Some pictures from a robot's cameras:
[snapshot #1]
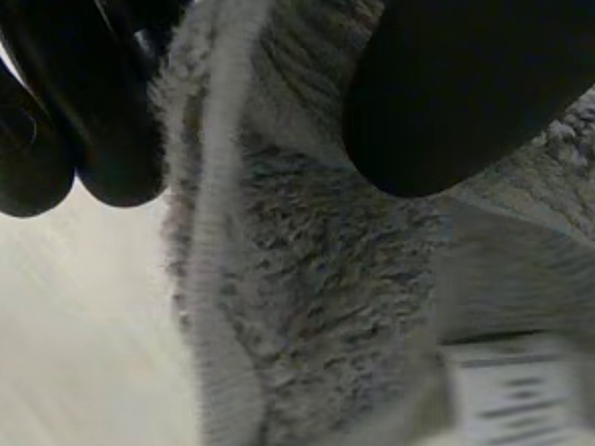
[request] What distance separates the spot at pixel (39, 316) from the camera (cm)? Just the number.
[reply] 48.4
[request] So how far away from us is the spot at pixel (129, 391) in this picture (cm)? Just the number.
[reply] 47.0
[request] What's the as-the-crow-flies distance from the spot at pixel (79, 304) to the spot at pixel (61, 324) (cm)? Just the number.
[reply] 1.7
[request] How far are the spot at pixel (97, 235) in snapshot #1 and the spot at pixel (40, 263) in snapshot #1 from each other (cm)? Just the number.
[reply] 4.1
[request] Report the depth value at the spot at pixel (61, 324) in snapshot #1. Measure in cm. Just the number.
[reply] 48.3
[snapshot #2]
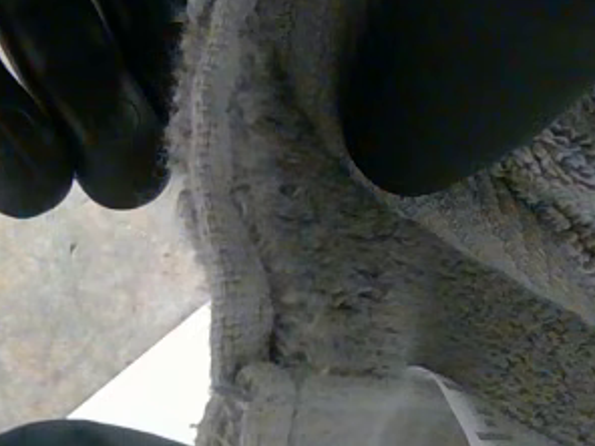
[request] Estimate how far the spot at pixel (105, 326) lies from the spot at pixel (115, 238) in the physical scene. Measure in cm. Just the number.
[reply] 6.7
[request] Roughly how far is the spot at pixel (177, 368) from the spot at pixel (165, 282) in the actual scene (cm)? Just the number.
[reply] 8.1
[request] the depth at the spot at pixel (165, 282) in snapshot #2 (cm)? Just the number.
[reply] 60.0
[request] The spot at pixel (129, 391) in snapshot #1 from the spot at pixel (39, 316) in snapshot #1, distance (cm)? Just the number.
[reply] 7.6
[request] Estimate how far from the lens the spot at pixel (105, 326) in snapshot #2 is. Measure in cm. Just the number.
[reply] 58.3
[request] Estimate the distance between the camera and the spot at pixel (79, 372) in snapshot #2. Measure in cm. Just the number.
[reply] 57.9
